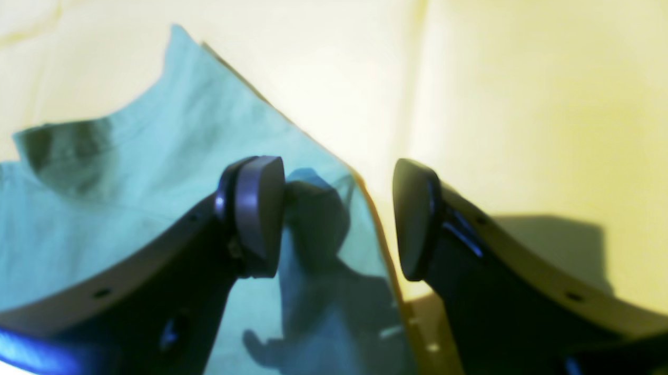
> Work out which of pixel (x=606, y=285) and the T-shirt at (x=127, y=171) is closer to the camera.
pixel (x=606, y=285)
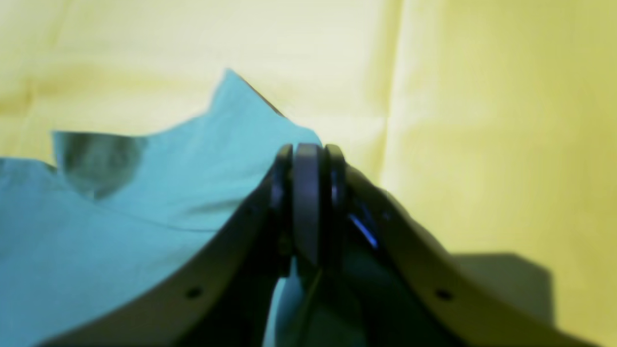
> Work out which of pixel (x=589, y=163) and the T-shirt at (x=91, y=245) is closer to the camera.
pixel (x=589, y=163)
